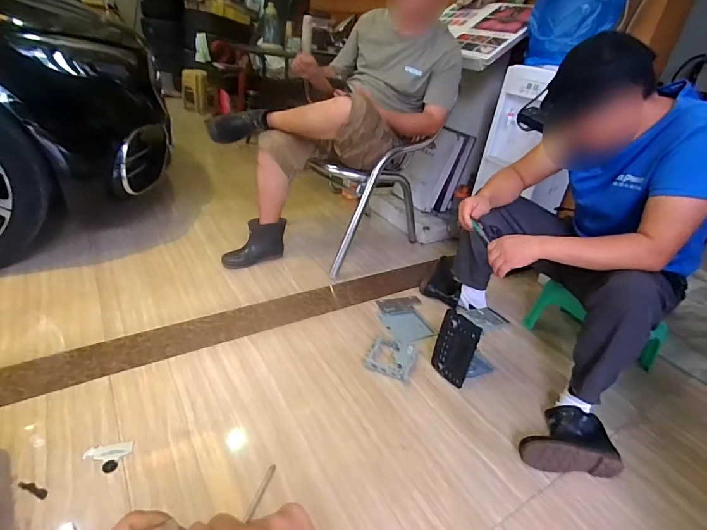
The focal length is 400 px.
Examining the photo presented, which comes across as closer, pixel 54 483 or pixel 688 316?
pixel 54 483

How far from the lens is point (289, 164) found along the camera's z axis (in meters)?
1.476

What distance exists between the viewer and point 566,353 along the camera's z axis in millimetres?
1269

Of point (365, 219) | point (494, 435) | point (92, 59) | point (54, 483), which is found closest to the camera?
point (54, 483)

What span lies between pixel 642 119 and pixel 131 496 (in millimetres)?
1360

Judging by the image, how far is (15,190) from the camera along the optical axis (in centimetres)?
133.8

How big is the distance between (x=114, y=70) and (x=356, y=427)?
1.609 m

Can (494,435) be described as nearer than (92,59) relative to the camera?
Yes

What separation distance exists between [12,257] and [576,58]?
187.5cm

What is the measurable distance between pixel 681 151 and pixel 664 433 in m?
0.793

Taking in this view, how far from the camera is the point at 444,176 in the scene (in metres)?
1.960

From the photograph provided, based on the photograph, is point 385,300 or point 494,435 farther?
point 385,300

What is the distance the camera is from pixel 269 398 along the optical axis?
1075mm

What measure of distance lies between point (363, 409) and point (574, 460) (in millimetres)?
523

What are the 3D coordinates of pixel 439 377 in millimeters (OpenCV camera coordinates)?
(255, 334, 1198)

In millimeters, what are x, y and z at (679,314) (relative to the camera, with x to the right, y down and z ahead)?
(1110, 169, 1371)

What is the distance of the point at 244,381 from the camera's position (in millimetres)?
1108

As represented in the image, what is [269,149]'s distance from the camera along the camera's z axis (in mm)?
1442

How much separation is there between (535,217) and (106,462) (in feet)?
4.294

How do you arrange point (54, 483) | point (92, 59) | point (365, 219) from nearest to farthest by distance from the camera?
point (54, 483) → point (92, 59) → point (365, 219)

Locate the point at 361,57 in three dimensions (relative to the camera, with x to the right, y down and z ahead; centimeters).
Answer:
(3.1, -82.0, 158.9)

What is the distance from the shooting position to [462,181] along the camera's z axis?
1.955 m

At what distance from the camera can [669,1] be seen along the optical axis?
1.222 m
